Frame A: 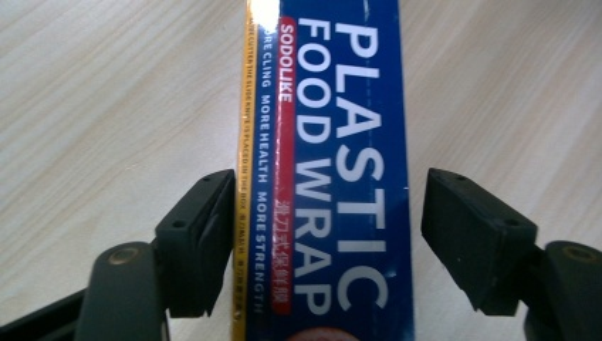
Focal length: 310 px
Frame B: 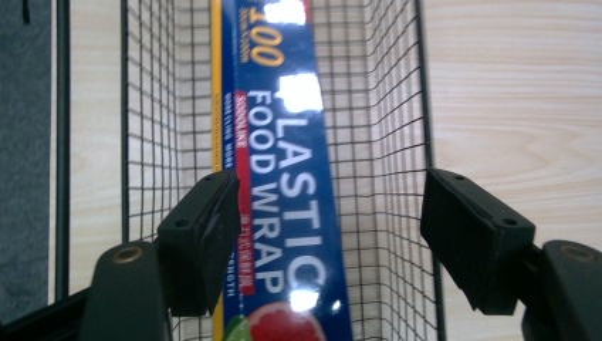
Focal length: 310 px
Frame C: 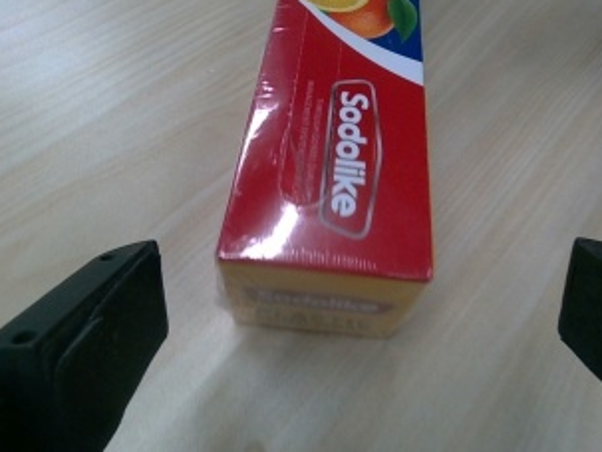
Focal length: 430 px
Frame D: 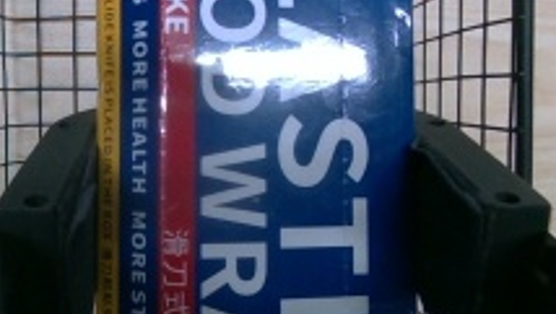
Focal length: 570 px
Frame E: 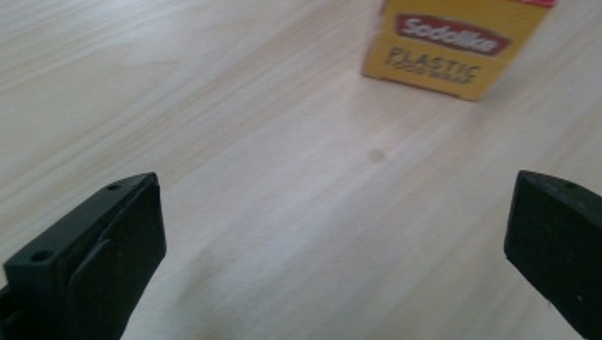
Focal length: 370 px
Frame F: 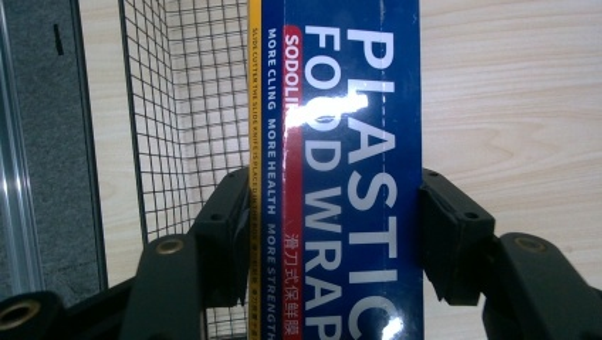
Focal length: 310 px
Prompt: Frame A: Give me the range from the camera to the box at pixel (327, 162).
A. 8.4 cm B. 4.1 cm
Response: A

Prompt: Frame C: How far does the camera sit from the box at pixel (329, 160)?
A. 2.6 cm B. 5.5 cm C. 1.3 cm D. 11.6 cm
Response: D

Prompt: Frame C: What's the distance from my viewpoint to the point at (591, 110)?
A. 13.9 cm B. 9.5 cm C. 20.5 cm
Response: C

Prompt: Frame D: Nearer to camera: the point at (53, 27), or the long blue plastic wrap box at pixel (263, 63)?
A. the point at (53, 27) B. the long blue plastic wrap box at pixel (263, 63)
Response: B

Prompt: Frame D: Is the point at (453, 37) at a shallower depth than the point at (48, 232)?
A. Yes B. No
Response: B

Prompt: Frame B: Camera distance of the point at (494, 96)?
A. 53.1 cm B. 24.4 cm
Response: B

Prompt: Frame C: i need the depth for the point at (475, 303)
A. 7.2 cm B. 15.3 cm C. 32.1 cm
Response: B

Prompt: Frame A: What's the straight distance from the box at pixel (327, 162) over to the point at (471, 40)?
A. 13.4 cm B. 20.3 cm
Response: A

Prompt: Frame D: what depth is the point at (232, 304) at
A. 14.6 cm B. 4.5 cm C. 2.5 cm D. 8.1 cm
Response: D

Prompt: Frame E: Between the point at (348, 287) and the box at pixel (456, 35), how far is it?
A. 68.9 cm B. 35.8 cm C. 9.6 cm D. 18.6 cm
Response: C

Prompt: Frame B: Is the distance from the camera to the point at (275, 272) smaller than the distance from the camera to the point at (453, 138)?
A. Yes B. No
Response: A

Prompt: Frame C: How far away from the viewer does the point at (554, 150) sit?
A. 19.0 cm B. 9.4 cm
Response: A

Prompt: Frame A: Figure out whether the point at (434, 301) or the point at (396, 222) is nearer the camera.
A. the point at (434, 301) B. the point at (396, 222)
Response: B

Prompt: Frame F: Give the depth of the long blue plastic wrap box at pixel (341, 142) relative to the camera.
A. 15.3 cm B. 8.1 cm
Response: B

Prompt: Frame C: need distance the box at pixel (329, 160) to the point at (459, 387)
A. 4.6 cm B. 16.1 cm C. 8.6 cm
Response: C

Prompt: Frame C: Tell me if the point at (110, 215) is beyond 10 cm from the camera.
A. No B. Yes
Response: B

